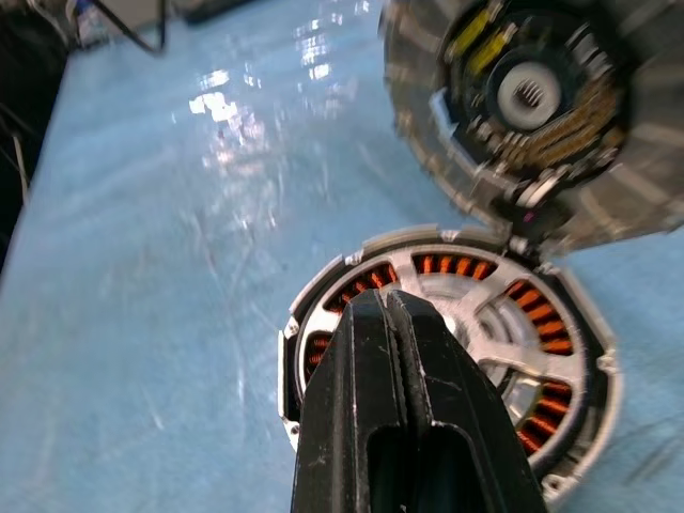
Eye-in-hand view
What is the distance between the camera and the point at (71, 297)?

Looks like 0.237 m.

What is the distance between the camera and the point at (24, 401)?

Looks like 0.192 m.

What is the distance between the camera and the point at (134, 211)?

Looks like 0.285 m.

What is the distance between the camera and the point at (214, 262)?

Looks like 0.226 m.

What is the distance between the camera and the point at (642, 37)?

Looks like 0.079 m.

What is the distance between the camera and the point at (654, 145)?

Looks like 0.089 m.

depth of the point at (44, 492)

Estimated at 0.156 m.

Now find how far the point at (71, 297) is from the point at (44, 492).

They're about 0.112 m apart.

